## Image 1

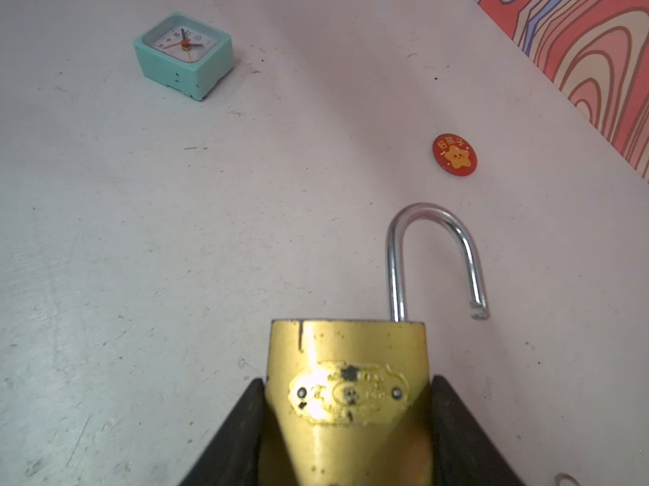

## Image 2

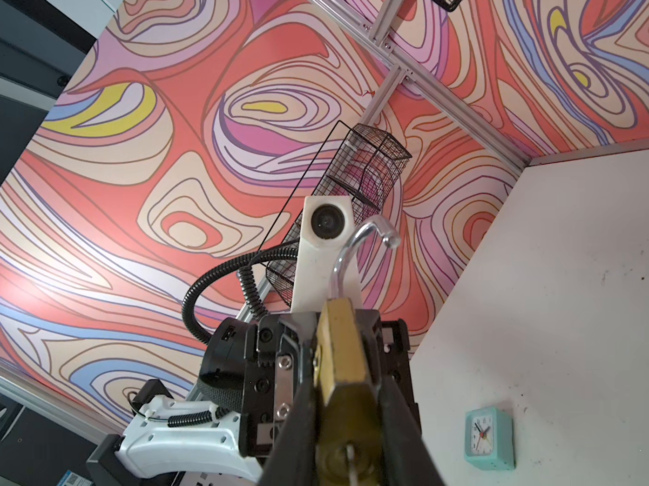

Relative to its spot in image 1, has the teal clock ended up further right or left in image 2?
right
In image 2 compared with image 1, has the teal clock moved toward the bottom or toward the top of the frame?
toward the bottom
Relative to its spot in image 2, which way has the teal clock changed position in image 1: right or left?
left
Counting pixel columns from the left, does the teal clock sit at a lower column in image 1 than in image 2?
yes
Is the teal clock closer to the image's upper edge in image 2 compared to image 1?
no
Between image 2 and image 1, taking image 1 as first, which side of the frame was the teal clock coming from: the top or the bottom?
the top
